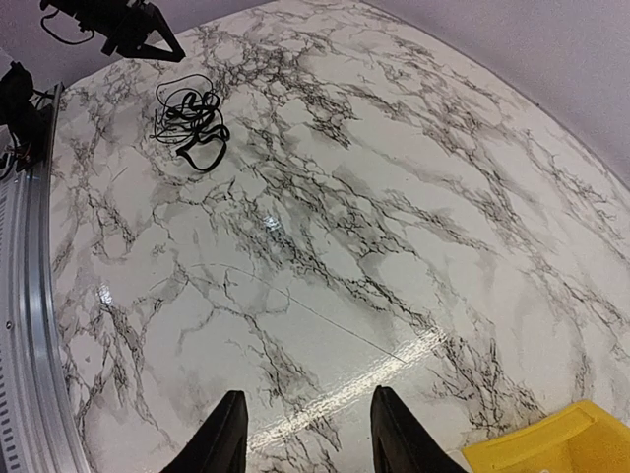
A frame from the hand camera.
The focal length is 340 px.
the spot at pixel (488, 113) to the yellow bin seen at (551, 443) depth separation (cm): 24.6
depth to the spot at pixel (256, 341) (cm): 27.0
which nearer the spot at pixel (405, 394) vs the spot at pixel (420, 53): spot at pixel (405, 394)
